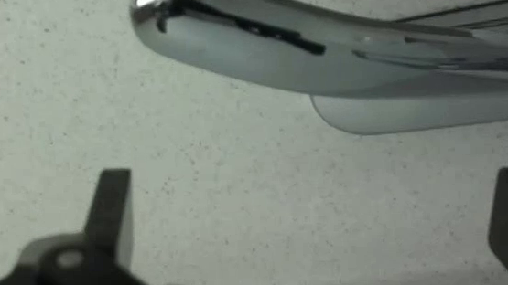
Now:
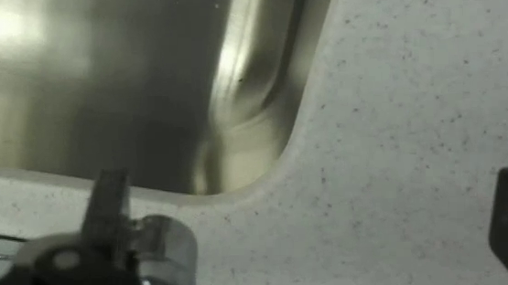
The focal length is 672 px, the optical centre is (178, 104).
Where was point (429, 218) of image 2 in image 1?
out of view
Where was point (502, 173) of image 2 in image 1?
on the gripper
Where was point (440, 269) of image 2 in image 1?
out of view
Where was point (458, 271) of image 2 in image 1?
out of view
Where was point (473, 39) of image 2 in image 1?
out of view
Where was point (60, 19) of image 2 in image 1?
out of view
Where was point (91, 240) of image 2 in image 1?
on the gripper
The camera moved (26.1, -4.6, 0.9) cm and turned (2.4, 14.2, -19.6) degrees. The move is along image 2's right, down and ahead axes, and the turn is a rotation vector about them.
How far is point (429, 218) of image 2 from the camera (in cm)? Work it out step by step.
Same point in image 1: out of view, so can't triangulate
Depth by eye ≈ 32.7 cm
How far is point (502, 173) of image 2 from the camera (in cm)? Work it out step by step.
Same point in image 1: it moves with the camera, so can't triangulate
Depth by eye ≈ 15.6 cm
